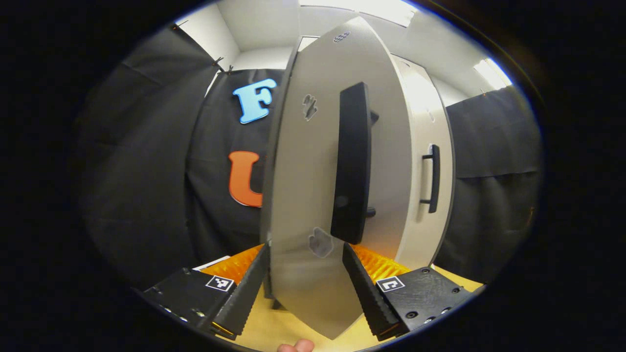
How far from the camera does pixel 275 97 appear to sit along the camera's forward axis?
81.4 centimetres

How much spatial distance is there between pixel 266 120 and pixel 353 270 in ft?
2.91

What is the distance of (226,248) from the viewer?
708 mm

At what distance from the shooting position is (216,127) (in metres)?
0.72

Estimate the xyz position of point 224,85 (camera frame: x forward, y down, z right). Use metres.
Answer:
(0.741, -0.691, -0.577)

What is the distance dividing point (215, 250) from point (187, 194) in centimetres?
39.1

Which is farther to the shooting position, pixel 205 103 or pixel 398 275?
pixel 205 103

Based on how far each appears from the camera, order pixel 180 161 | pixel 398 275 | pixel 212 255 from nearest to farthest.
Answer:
1. pixel 398 275
2. pixel 180 161
3. pixel 212 255

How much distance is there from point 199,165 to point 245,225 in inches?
17.32

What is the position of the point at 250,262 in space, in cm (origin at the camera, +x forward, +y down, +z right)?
(10.7, 8.3, -5.3)

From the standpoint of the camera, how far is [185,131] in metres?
0.58

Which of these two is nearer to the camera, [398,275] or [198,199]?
[398,275]

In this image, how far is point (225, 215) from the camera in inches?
28.28

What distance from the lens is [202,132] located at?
2.239 feet

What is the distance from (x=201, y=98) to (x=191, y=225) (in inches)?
32.59

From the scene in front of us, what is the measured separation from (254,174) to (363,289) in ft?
2.59

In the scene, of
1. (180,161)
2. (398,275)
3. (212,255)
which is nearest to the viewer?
(398,275)

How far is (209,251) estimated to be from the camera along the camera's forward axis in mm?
671

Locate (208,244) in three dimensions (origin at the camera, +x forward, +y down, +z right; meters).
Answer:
(0.675, 0.436, -0.593)

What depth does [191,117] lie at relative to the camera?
60.1cm

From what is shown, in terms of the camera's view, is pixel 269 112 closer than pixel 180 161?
No

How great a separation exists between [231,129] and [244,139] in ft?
0.35

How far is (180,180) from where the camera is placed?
591mm
